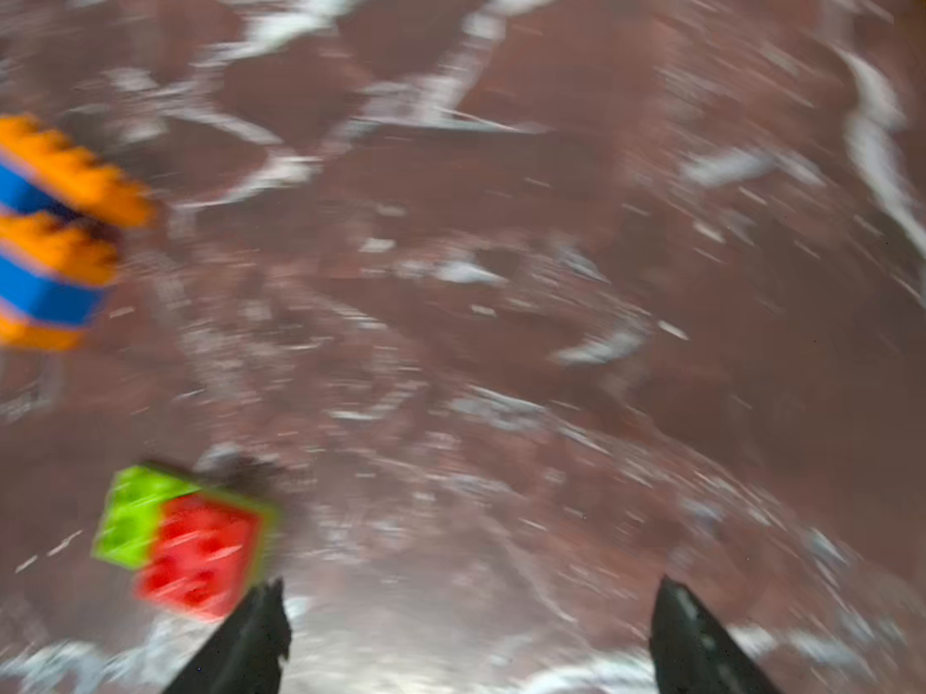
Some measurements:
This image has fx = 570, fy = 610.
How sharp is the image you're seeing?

Blurry, with soft edges.

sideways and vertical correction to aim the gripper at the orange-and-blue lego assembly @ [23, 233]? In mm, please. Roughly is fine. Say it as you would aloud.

Left: one hundred eighty millimetres, up: five millimetres

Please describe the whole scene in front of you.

I'm looking down at a reddish-brown marbled surface with white veins. Toy building bricks lie on the left side: orange and blue ones at the edge of the view, and a red brick on a green one lower down. The dark tips of my gripper show at the bottom, and most of the surface is empty.

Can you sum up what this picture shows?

It shows a few colourful toy bricks on a brown marbled surface, seen from above my dark gripper tips.

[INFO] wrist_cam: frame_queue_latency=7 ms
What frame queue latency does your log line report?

The log line reports a frame queue latency of 7 ms.

